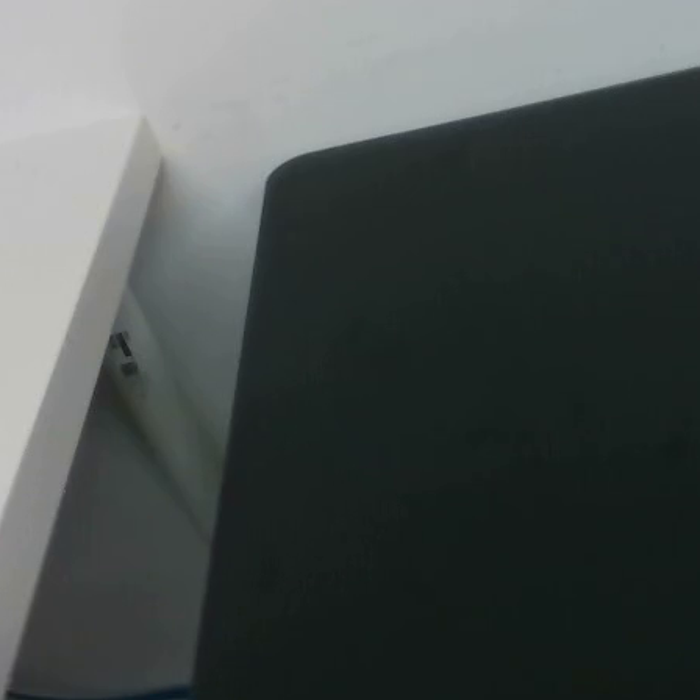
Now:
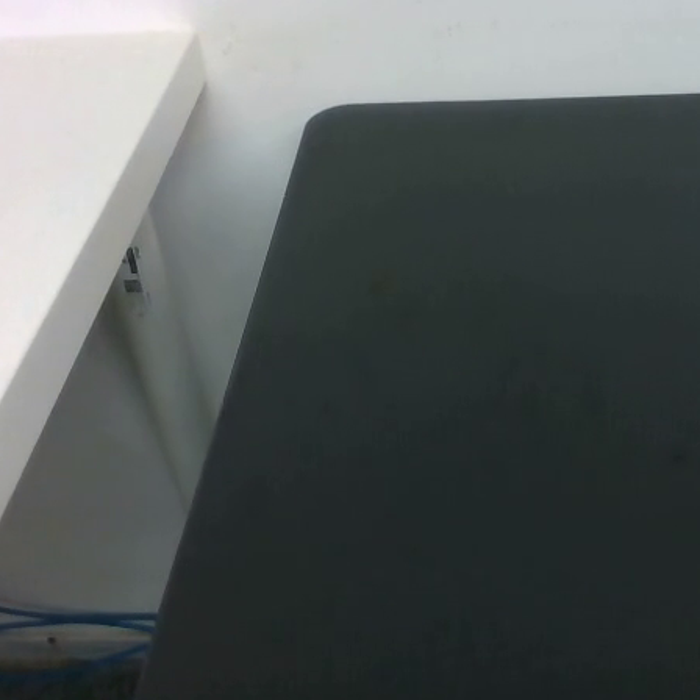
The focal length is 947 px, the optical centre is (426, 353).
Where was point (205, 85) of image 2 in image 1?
[162, 162]
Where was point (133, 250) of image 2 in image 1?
[121, 335]
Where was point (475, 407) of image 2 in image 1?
[470, 433]
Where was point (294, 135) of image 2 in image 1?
[257, 192]
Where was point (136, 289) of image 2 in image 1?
[134, 371]
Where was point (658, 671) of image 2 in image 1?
[689, 667]
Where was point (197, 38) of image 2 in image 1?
[145, 117]
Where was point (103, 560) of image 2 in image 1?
[151, 639]
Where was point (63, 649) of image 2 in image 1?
out of view
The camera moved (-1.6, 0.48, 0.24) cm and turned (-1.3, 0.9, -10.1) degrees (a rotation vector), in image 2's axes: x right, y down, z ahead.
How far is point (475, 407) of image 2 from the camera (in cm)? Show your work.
Same point in image 1: (470, 433)
Lens distortion: small
With the camera's turn undone = (470, 433) rotated by (1.3, -0.9, 10.1) degrees = (442, 417)
Shift in x = 442 − 475 = -33 px
Pixels from centre = 442 − 426 = 16 px
Depth = (focal length × move right − pixels from centre × move ahead) / shift = (947 × (-1.6) − 16 × 0.24) / (-33) = (-1515.2 − 3.84) / (-33) = -1519.04 / (-33) = 46.0 cm
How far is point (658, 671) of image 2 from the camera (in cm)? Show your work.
Same point in image 1: (689, 667)
Lens distortion: small
With the camera's turn undone = (689, 667) rotated by (1.3, -0.9, 10.1) degrees = (615, 682)
Shift in x = 615 − 658 = -43 px
Pixels from centre = 615 − 426 = 189 px
Depth = (focal length × move right − pixels from centre × move ahead) / shift = (947 × (-1.6) − 189 × 0.24) / (-43) = (-1515.2 − 45.36) / (-43) = -1560.56 / (-43) = 36.3 cm
